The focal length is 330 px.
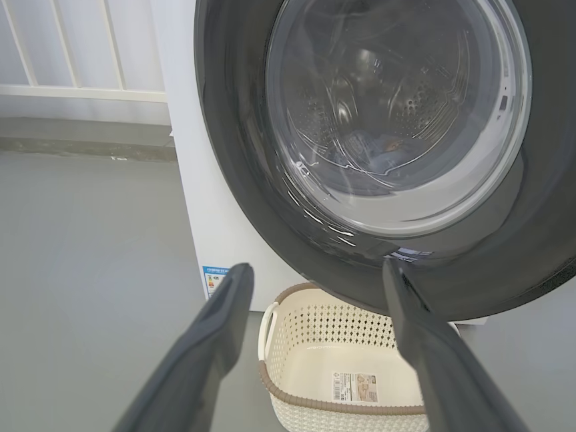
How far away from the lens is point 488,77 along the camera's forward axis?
0.379m

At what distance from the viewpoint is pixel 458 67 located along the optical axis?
15.60 inches

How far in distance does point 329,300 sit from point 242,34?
16.85 inches

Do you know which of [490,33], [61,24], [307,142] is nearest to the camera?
[490,33]

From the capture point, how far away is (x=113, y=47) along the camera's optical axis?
1.114 meters

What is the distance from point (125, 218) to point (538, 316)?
1.046 meters

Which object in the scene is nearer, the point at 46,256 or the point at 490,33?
the point at 490,33

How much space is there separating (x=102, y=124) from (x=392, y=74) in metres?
1.278

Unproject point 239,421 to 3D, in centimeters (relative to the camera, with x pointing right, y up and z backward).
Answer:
(-7.2, -30.8, -50.1)

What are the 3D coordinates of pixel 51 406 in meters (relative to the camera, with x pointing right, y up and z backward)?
(-0.358, -0.289, -0.528)

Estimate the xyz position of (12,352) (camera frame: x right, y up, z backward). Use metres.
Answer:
(-0.473, -0.236, -0.605)

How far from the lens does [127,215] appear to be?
958 mm

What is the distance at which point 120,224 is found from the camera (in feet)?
3.041

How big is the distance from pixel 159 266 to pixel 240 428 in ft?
1.385

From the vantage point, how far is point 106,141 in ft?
4.023

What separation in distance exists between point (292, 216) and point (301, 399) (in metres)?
0.234

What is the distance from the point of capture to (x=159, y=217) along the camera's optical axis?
95.3cm

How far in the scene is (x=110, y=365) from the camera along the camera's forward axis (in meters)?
0.583

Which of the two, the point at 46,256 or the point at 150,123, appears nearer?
the point at 46,256

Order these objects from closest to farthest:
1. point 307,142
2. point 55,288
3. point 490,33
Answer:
1. point 490,33
2. point 307,142
3. point 55,288

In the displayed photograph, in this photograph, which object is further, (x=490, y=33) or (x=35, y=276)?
(x=35, y=276)

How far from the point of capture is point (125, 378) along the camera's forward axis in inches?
22.17

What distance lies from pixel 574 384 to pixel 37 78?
175.5cm
